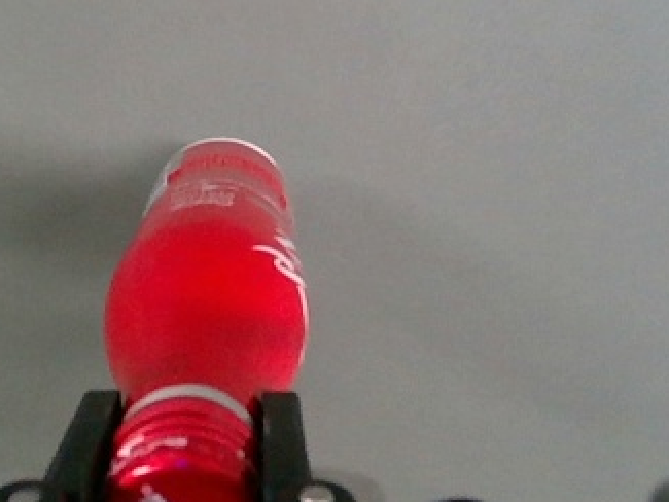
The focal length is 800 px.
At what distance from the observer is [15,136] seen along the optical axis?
0.338 m

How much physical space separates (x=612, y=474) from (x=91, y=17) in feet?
1.137

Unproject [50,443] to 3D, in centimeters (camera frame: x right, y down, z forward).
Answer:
(-14.2, 9.7, 39.4)

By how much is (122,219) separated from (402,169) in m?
0.131

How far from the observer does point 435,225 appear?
381 millimetres

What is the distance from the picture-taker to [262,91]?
13.65 inches

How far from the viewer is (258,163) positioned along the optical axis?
30.4 centimetres

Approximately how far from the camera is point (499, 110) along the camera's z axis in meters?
0.365

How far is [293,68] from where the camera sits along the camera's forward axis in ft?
1.131

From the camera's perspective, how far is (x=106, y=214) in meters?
0.356

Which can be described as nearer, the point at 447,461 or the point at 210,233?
the point at 210,233

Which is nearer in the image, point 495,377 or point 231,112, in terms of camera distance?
point 231,112

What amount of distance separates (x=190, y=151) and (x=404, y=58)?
4.24 inches

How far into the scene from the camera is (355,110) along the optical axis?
0.355 metres

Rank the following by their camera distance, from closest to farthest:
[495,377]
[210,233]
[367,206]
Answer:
1. [210,233]
2. [367,206]
3. [495,377]

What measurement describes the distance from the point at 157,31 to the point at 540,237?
0.202 metres

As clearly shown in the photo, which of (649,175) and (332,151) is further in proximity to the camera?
(649,175)

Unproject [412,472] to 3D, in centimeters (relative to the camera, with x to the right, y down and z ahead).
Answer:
(3.8, 11.2, 42.7)

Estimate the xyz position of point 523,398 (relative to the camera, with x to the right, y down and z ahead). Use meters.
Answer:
(0.092, 0.072, 0.420)

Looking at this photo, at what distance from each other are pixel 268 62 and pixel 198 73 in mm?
31

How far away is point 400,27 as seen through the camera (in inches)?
13.59

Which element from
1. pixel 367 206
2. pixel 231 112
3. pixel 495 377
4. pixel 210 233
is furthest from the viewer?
pixel 495 377

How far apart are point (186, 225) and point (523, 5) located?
0.223 meters
